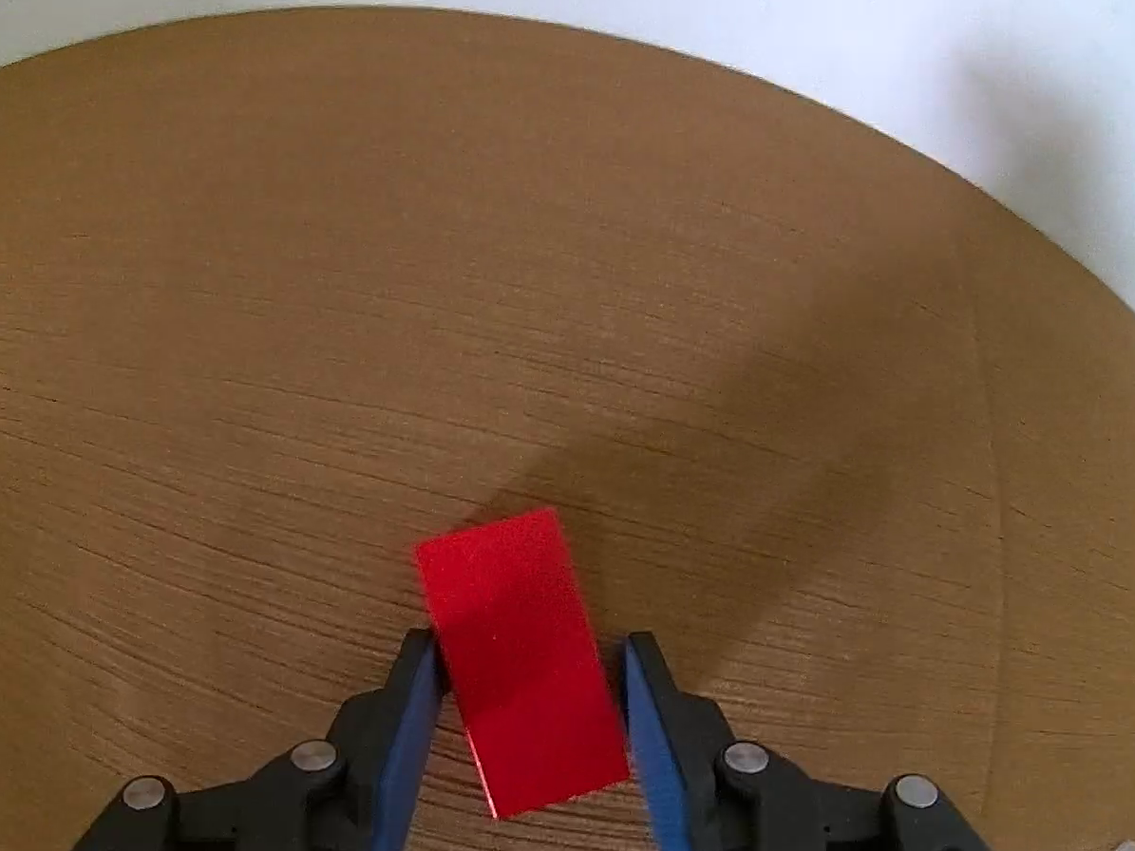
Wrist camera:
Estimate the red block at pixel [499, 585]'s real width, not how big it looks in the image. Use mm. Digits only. 31
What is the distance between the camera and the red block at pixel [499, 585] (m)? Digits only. 0.121
